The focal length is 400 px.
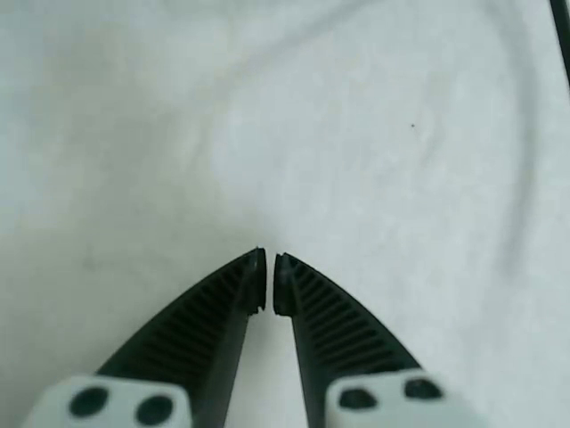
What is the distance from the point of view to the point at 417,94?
0.468ft

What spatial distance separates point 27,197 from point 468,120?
0.158m

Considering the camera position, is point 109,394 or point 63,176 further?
point 63,176

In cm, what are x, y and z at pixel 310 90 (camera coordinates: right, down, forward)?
(1.1, -4.2, 14.5)

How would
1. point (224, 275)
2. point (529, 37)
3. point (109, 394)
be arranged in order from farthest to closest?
1. point (529, 37)
2. point (224, 275)
3. point (109, 394)

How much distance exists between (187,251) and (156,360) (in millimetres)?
59

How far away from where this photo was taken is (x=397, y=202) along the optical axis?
0.460 feet

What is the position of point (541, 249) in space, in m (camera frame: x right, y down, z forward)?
(0.088, 0.014, 0.137)

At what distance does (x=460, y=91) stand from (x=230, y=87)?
8.1 cm

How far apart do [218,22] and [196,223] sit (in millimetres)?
74

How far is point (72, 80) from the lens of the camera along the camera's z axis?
0.150m

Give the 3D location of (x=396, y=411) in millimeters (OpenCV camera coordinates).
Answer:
(21, 36, 72)

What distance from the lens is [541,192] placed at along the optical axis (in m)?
0.138

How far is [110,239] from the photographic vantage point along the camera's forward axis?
0.474 ft

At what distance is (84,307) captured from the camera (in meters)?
0.143

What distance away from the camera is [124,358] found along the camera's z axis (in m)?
0.087

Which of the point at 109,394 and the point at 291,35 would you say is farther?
the point at 291,35

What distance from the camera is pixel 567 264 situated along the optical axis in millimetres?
134

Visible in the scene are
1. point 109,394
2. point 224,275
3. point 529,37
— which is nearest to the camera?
point 109,394

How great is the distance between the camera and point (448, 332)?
0.447 feet

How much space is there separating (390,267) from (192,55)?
0.341ft

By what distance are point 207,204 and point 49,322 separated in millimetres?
69
